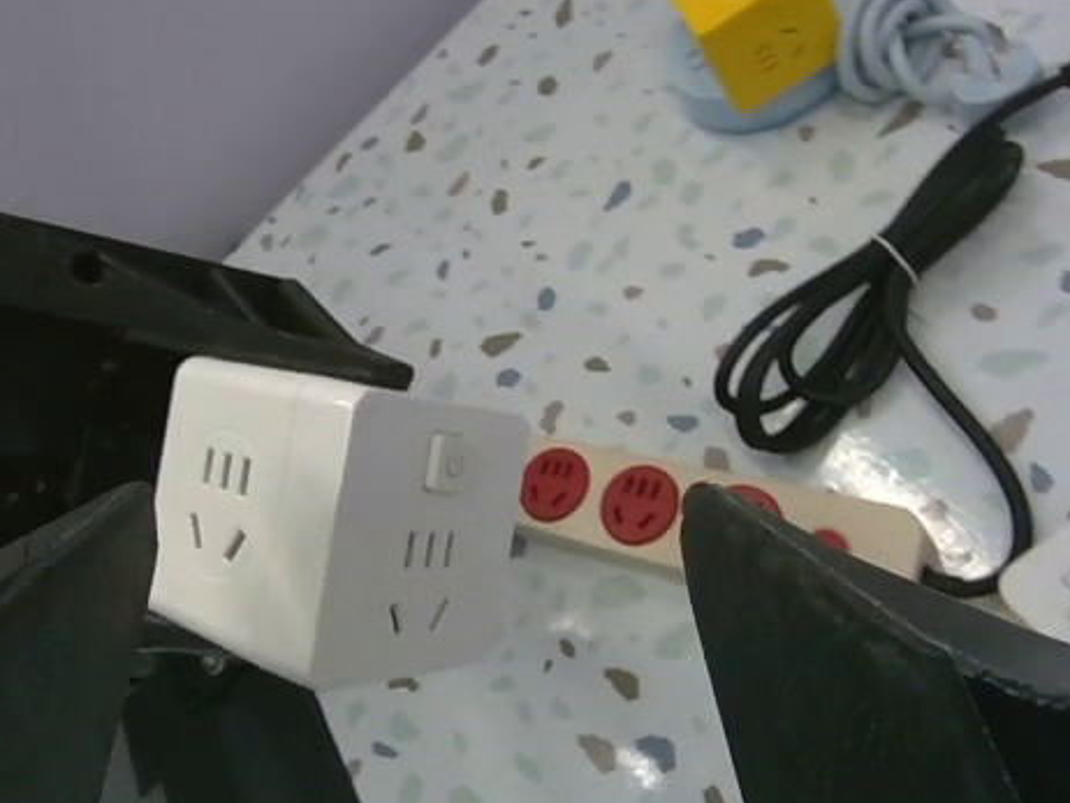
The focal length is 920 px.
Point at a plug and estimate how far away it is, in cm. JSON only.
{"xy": [339, 514], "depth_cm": 16.7}
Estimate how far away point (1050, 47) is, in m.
0.410
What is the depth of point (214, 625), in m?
0.185
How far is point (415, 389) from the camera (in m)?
0.545
